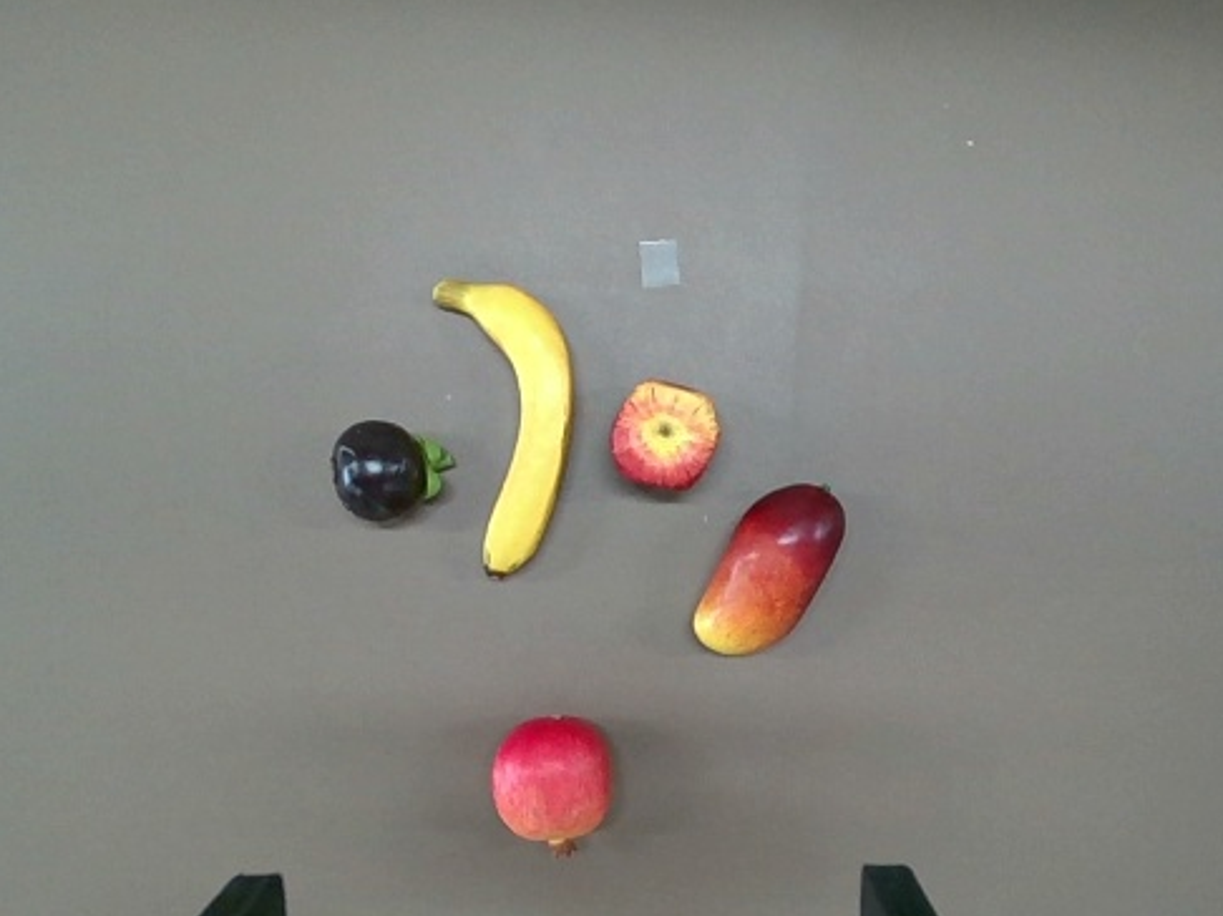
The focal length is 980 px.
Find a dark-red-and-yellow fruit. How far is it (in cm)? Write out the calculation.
Location: (781, 549)
Endpoints: (730, 653), (813, 486)
Apparent span = sqrt((813 - 730)**2 + (653 - 486)**2) = 186 px
Real span ~ 11.5 cm
Depth = focal length * real span / apparent span = 980 * 11.5 / 186 = 60.6 cm
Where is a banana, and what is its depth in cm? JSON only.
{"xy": [509, 313], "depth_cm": 60.8}
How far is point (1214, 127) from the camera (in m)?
0.63
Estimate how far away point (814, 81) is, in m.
0.63
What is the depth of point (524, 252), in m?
0.63
